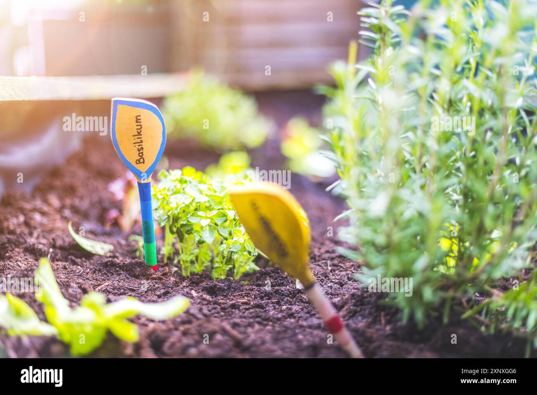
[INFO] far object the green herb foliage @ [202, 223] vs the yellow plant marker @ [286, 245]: green herb foliage
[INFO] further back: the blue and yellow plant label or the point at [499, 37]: blue and yellow plant label
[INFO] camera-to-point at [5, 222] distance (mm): 680
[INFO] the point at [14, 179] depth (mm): 771
